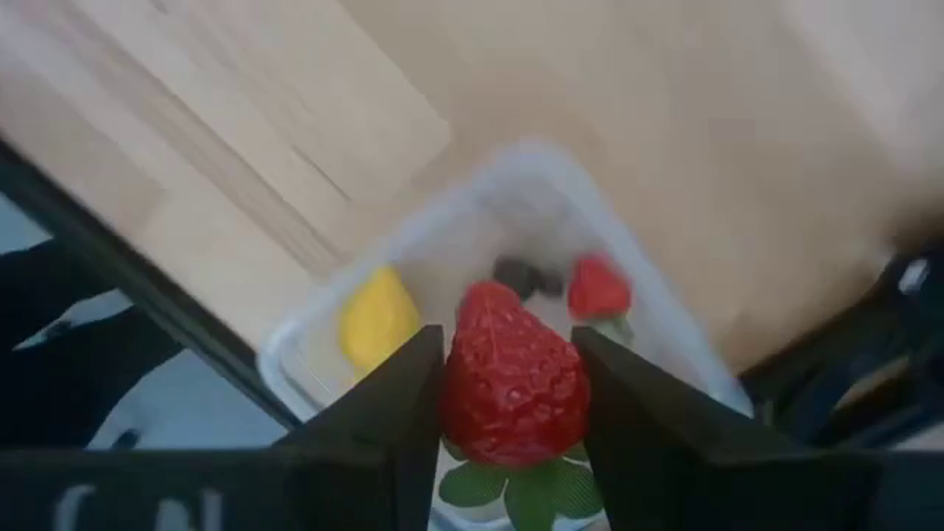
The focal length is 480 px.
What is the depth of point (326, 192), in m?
0.26
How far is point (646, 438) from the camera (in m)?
0.07
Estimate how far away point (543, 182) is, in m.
0.25
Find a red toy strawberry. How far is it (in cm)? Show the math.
Pixel: (516, 385)
Opposite edges: (506, 463), (528, 312)
Size in pixels = √((528 − 506)² + (463 − 312)²) = 153 px
True size ≈ 2.9 cm
Distance from the camera = focal length × true size ÷ size in pixels = 480 × 2.9 ÷ 153 = 9.1 cm
